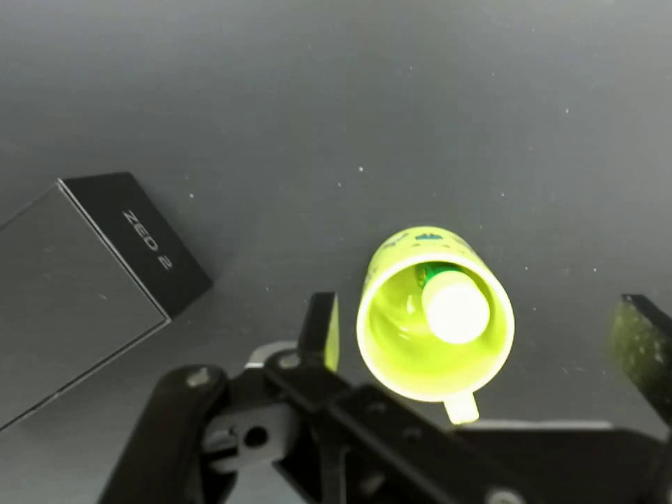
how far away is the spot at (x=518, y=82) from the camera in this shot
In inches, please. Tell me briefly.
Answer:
From the viewpoint of this photo, the spot at (x=518, y=82) is 13.2 inches away.
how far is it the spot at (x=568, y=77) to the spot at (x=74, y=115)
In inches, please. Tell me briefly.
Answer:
The estimated distance from the spot at (x=74, y=115) to the spot at (x=568, y=77) is 13.2 inches.
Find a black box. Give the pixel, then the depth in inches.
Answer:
(x=50, y=302), 12.4 inches
